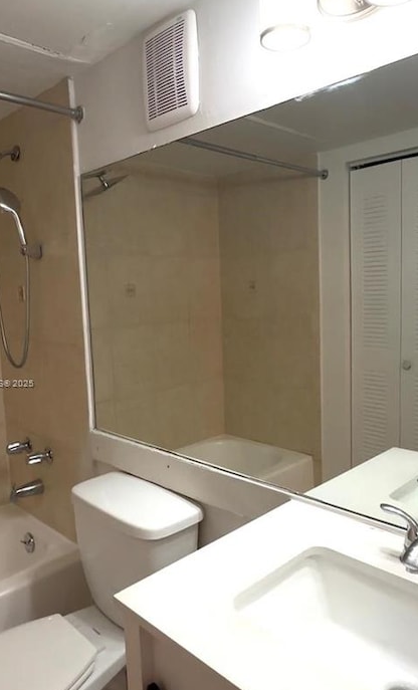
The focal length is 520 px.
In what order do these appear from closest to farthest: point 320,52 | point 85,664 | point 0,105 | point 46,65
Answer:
point 320,52 → point 85,664 → point 46,65 → point 0,105

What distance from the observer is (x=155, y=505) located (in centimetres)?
149

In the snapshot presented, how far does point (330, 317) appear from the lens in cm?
131

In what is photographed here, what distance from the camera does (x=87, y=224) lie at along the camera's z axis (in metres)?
1.86

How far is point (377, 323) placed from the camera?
1.19 m

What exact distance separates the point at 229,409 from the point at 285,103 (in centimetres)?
87

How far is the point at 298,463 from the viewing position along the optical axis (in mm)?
1349

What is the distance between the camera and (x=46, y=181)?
1.99 metres

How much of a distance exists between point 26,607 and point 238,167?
65.8 inches

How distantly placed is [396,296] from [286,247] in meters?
0.39

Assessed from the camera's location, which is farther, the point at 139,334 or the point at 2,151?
the point at 2,151

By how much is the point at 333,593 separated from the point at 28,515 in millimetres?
1804

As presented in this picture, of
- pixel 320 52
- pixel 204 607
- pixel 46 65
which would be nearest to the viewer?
pixel 204 607

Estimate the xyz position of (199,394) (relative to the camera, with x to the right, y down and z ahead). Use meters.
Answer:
(-0.03, 0.17, 1.74)

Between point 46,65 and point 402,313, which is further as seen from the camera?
point 46,65

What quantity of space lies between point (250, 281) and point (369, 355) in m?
0.48

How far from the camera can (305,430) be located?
1383 millimetres

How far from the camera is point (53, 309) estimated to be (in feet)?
6.65

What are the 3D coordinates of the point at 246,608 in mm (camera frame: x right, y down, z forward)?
(66, 462, 873)

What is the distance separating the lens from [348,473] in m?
1.23

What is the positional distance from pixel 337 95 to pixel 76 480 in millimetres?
1598

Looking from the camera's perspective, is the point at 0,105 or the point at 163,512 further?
the point at 0,105

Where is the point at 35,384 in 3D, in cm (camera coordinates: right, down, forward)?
(-74, 17, 223)
